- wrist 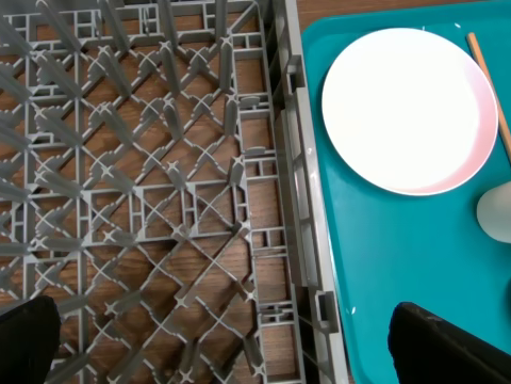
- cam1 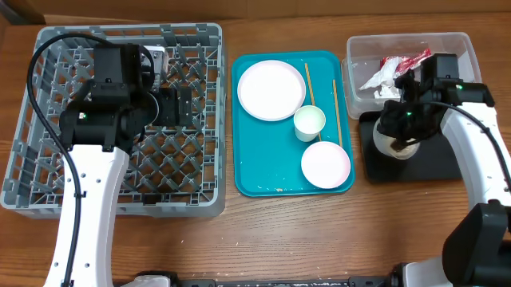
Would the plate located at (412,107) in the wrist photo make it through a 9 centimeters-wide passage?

No

